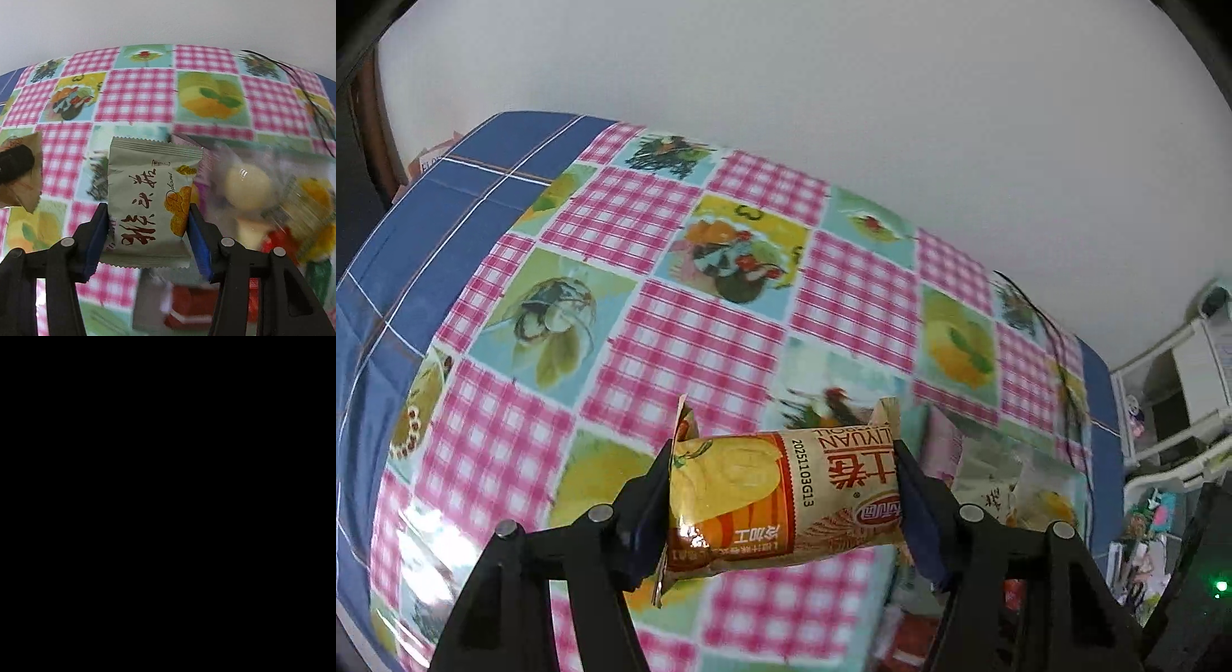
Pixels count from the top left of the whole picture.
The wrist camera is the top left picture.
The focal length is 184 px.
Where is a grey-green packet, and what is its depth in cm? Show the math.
Position in the image: (151, 205)
Endpoints: (108, 199), (188, 209)
Span in pixels = √((188 - 108)² + (209 - 199)²) = 81 px
Actual span ≈ 4.9 cm
Distance from the camera = focal length · actual span / span in pixels = 184 · 4.9 / 81 = 11.1 cm
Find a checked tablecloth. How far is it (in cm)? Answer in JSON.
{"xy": [142, 98], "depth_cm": 28.0}
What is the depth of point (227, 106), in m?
0.254
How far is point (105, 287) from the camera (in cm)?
17.3
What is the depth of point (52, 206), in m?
0.225
